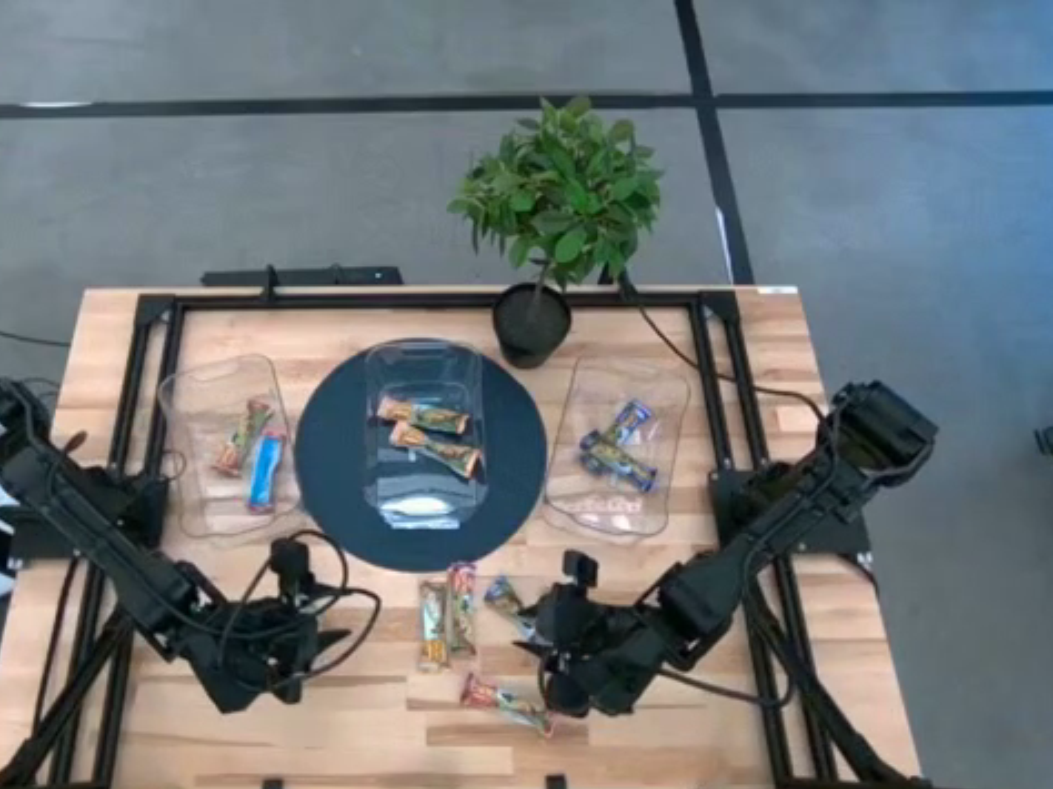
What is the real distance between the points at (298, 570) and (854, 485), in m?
0.571
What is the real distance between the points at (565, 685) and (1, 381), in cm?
66.8
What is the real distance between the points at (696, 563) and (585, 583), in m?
0.173
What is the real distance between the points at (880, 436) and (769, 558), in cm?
15.4
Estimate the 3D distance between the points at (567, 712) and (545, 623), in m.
0.104
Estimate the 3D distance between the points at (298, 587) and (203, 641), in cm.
14.7
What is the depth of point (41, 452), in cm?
65.6
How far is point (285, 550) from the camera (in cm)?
81.4
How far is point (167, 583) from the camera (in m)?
0.717
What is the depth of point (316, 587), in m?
0.832
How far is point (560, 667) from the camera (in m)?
0.816
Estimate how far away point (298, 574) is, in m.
0.810
